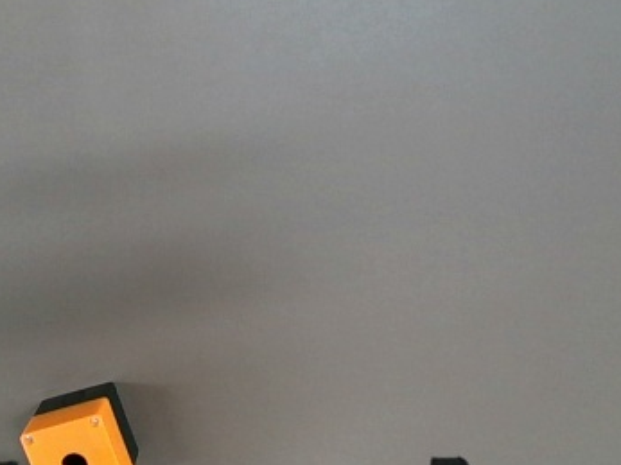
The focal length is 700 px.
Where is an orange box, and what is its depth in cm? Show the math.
Pixel: (78, 438)
Opposite edges: (30, 461), (132, 434)
Size in pixels = √((132 − 30)² + (461 − 434)²) = 106 px
Actual size ≈ 8.9 cm
Depth = focal length × actual size / size in pixels = 700 × 8.9 / 106 = 58.8 cm
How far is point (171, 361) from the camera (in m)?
0.63
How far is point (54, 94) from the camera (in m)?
0.58
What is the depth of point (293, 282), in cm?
62.0
